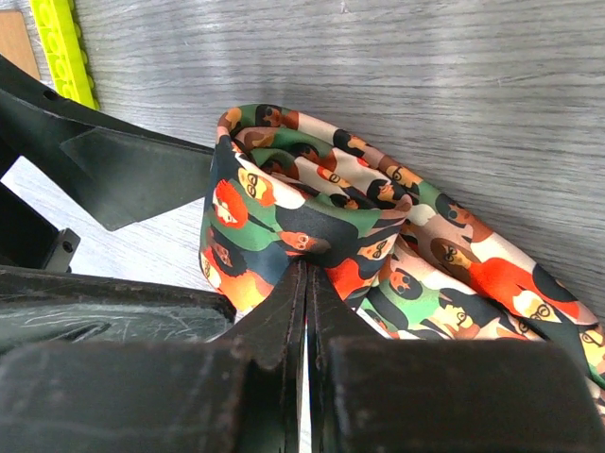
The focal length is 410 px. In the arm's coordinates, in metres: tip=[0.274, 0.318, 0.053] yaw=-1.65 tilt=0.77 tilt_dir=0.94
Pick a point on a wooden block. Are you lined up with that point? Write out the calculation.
Wooden block: at (4, 28)
Where the gripper would land, going straight down: (367, 232)
Error right in the image: about -0.302 m
Error up in the image: about 0.070 m
Image right, in the arm's axes = (cos(yaw), sin(yaw)) = (cos(-1.65), sin(-1.65)) = (-0.079, -0.997)
Image up, in the arm's axes = (-sin(yaw), cos(yaw)) = (0.997, -0.079)
Move = error right * image right + error up * image up = -0.302 * (-0.079, -0.997) + 0.070 * (0.997, -0.079) = (0.094, 0.296) m
Target = tip + move = (0.274, 0.318) + (0.094, 0.296) = (0.368, 0.614) m
Distance to move = sqrt(0.094^2 + 0.296^2) = 0.311 m
Lined up (within 0.02 m)? 0.311 >= 0.02, so no
